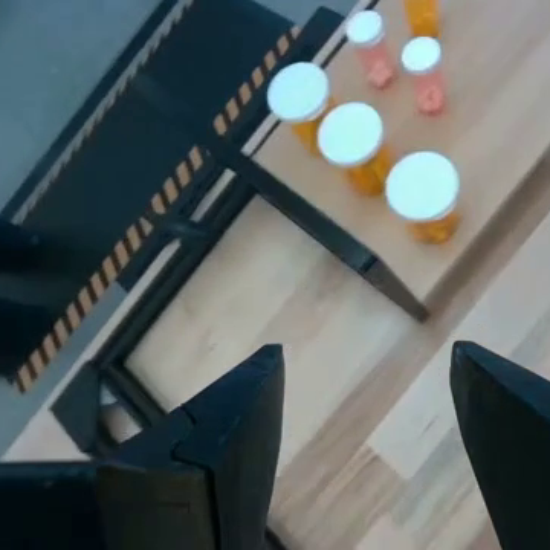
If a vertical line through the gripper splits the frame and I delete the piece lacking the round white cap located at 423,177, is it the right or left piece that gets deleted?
Left

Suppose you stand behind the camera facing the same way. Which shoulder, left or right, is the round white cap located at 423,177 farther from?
Left

